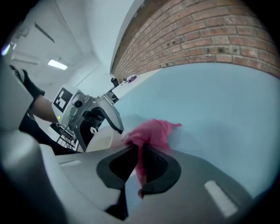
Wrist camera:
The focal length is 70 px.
Please determine how far apart the spot at pixel (169,56) and the pink cloth at (150,135) are.
A: 717 millimetres
B: 493 millimetres
A
Depth-wise, which is further back, the spot at pixel (134,133) or the spot at pixel (99,56)?
A: the spot at pixel (99,56)
B: the spot at pixel (134,133)
A
Depth ordering question: the spot at pixel (111,96) in front of the pink cloth at (150,135) relative to the camera?
A: No
B: Yes
A
Say how far the spot at pixel (111,96) is from the spot at pixel (99,56).
A: 18491 millimetres
B: 8632 millimetres
C: 4029 millimetres
D: 1881 millimetres
D
Tell me which of the spot at pixel (183,120) and the spot at pixel (129,123) is more distant from the lens.
A: the spot at pixel (183,120)
B: the spot at pixel (129,123)
B
Find the depth of the spot at pixel (85,103).
A: 124 millimetres
B: 48 millimetres
C: 30 millimetres
D: 77 millimetres
A
what is distance of the spot at pixel (169,56) to the camera
A: 290 millimetres
B: 484 millimetres
B
